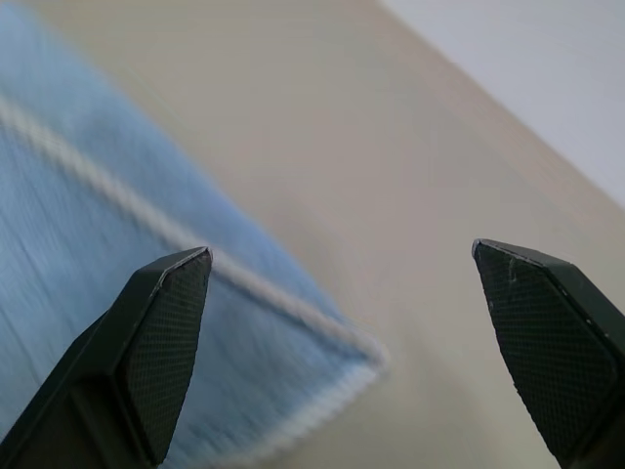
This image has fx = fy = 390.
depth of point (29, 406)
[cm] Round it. 5
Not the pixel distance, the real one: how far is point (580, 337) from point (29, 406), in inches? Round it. 3
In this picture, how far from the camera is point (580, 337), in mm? 64
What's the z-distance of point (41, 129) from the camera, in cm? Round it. 17
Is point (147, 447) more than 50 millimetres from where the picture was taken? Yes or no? yes
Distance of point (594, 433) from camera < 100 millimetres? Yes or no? yes
